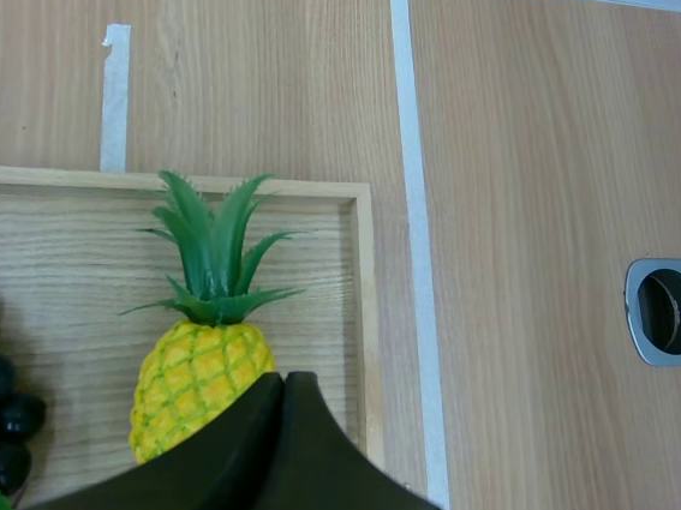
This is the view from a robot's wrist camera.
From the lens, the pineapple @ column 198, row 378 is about 6.7 inches away.
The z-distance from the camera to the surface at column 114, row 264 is 8.8 inches.
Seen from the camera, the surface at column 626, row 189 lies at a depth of 12.2 inches.
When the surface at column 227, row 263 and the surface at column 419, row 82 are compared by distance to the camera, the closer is the surface at column 227, row 263.
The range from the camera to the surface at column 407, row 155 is 10.9 inches.
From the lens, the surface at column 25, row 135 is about 9.2 inches away.
